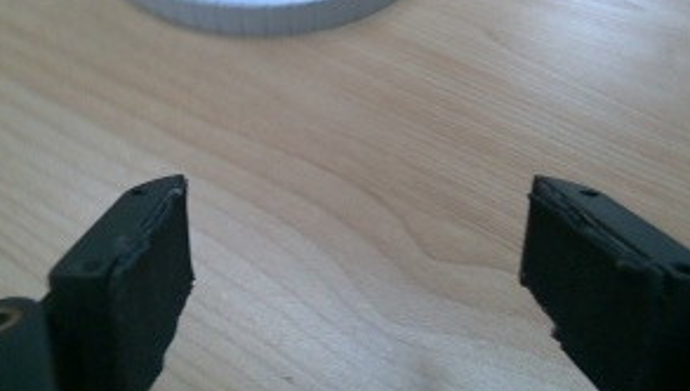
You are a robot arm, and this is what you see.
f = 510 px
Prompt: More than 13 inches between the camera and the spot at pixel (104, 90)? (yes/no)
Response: No.

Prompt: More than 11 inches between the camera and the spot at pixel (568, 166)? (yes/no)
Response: No.

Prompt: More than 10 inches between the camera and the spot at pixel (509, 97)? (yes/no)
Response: No.

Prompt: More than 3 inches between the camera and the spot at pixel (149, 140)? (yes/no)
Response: Yes.

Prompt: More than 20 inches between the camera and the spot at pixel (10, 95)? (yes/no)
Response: No.

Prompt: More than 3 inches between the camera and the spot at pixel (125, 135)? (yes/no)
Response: Yes.

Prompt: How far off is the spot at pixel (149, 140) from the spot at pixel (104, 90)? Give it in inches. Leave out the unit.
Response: 1.3

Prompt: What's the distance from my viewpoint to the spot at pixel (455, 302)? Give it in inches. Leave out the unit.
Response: 6.1

